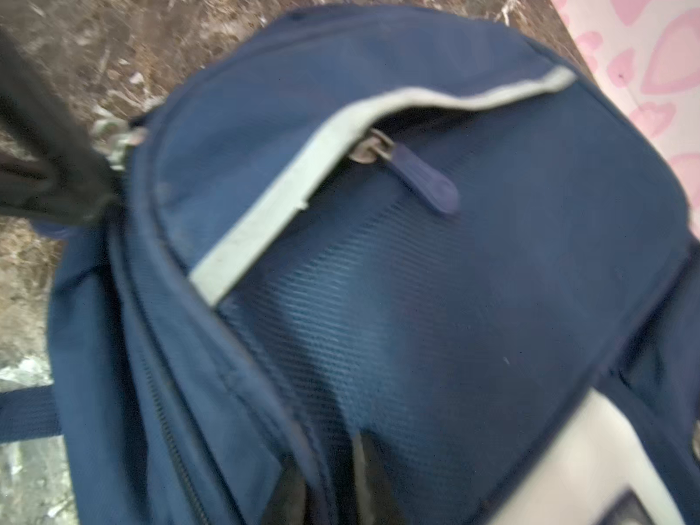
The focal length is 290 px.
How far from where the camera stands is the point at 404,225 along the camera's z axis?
0.108 m

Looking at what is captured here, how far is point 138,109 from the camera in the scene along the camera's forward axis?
20.4cm

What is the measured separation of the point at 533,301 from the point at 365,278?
79 millimetres

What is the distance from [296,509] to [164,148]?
92mm

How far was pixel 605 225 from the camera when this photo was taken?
0.532ft

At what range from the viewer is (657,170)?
0.589 ft

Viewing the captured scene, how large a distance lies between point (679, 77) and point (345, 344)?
19.19 inches

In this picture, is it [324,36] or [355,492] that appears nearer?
[355,492]

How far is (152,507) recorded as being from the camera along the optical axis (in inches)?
4.22

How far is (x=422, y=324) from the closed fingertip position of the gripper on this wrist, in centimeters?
4.5

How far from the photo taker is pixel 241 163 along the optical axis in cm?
8.6

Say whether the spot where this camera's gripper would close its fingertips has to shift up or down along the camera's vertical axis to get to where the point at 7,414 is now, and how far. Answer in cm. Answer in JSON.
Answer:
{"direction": "down", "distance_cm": 2.0}

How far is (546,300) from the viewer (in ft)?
0.437

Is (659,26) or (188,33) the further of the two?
(659,26)

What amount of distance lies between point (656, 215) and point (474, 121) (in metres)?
0.119

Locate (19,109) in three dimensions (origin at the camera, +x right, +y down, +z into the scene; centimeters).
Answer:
(-7.6, -3.3, 6.2)

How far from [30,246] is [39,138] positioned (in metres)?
0.148

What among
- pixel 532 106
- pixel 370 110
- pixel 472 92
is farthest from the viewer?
pixel 532 106

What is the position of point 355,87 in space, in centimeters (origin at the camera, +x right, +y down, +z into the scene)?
(0.2, -5.9, 10.6)

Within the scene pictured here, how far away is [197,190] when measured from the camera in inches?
3.18

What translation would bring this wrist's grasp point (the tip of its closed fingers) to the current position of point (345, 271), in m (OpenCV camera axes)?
(0.006, -0.048, 0.001)

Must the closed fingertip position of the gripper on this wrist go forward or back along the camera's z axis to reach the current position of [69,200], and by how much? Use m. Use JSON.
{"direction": "back", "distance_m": 0.017}

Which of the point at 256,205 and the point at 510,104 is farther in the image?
the point at 510,104

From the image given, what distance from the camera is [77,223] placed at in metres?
0.081

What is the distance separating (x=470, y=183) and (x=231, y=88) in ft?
0.324

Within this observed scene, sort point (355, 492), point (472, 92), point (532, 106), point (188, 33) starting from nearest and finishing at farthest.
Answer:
point (355, 492), point (472, 92), point (532, 106), point (188, 33)

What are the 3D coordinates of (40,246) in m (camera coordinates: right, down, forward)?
(-0.184, -0.009, 0.163)
